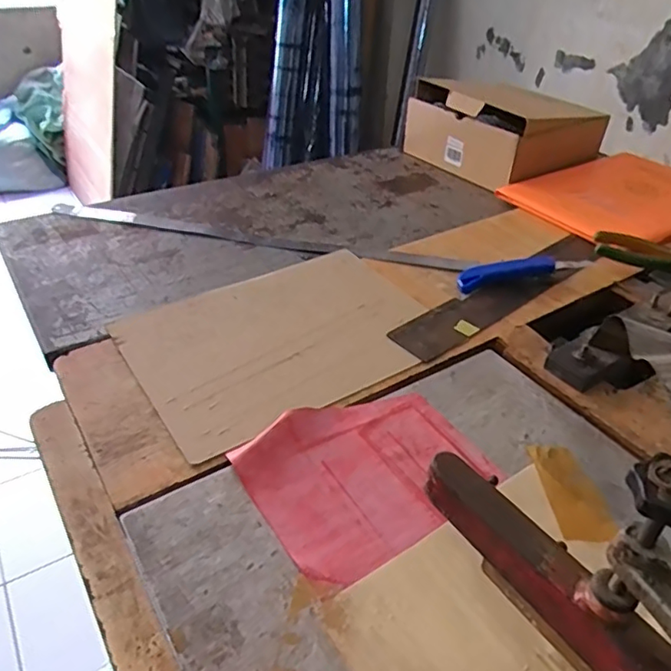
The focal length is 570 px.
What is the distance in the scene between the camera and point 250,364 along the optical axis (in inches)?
23.25

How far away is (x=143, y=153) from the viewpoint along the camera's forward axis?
255.5cm

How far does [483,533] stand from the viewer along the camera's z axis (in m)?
0.36

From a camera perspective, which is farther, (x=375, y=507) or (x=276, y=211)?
(x=276, y=211)

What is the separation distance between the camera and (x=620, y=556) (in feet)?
0.90

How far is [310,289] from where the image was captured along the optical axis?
0.70 m

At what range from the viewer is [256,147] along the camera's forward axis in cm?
269.3

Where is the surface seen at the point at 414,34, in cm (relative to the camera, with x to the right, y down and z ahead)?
(29.2, -111.5, 212.4)

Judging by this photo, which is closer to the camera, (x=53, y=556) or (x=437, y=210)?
(x=437, y=210)

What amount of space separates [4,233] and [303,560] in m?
0.66

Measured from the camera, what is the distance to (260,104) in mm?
2402

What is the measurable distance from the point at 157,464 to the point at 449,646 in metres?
0.27

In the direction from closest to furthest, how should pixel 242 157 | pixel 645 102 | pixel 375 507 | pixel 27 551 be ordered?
pixel 375 507 → pixel 27 551 → pixel 645 102 → pixel 242 157

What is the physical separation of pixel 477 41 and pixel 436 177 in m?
1.32

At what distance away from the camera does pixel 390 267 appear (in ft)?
2.46

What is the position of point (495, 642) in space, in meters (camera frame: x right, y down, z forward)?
(0.105, 0.201, 0.375)

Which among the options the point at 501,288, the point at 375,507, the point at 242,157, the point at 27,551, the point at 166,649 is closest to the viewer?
the point at 166,649

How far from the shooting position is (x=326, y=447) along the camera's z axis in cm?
50.4

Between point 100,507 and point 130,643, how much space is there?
11.5 cm

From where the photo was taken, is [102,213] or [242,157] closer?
[102,213]

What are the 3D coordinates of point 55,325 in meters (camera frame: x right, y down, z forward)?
(-0.308, -0.011, 0.630)

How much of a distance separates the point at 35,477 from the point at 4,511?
12.4cm

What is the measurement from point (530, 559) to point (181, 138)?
8.646 feet
